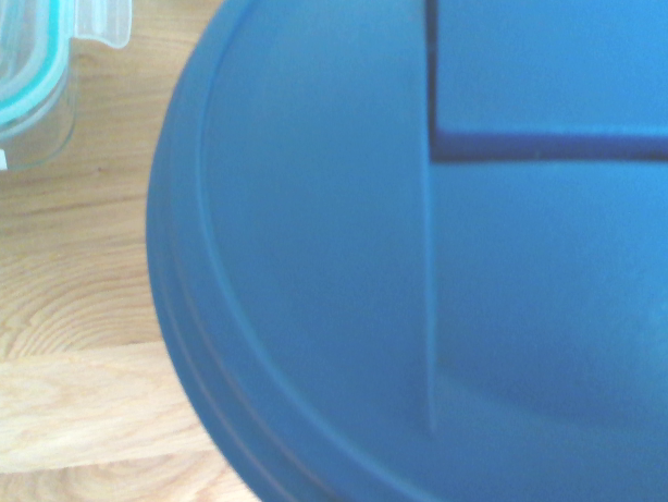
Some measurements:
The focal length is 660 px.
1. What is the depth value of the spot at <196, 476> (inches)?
Approx. 10.4 in.
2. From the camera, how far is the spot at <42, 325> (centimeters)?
Approx. 28.5 cm.
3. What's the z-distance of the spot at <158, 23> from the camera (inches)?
Approx. 13.7 in.
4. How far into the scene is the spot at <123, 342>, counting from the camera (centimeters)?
Approx. 28.2 cm.
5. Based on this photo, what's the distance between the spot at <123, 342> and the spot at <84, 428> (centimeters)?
Approx. 3.7 cm.
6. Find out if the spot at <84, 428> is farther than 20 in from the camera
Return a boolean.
False
